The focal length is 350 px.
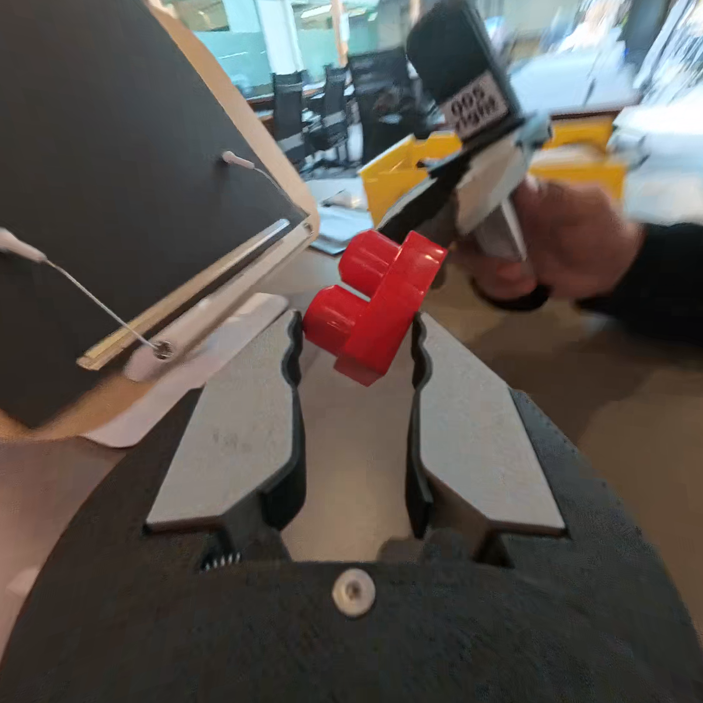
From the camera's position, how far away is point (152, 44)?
0.290m

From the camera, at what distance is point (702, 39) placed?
395.9 cm

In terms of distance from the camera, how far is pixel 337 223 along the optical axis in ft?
1.903

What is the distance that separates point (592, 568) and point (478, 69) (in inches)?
11.02

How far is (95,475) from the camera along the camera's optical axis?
0.845ft

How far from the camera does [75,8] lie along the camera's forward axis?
252 millimetres

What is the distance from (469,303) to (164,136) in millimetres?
305

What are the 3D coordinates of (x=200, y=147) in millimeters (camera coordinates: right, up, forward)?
(-125, 170, 294)

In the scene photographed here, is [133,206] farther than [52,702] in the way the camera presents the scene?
Yes

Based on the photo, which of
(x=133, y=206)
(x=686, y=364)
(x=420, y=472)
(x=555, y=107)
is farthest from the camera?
(x=555, y=107)

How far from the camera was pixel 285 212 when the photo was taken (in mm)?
345

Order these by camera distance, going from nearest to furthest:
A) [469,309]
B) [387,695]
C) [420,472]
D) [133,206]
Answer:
1. [387,695]
2. [420,472]
3. [133,206]
4. [469,309]

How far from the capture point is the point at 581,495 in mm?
66

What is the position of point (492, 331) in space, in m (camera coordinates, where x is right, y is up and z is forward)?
(0.131, 0.019, 0.325)

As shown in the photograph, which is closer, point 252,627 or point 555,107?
point 252,627

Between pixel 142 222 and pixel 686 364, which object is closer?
pixel 142 222

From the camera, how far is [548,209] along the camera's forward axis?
228mm

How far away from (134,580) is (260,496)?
0.022m

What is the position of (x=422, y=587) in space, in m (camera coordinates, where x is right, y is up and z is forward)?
(0.010, -0.034, 0.050)

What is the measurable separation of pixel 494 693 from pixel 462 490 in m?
0.030

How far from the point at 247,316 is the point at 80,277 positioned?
0.201 meters

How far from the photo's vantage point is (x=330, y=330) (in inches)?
5.43

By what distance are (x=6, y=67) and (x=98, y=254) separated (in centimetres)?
12.0
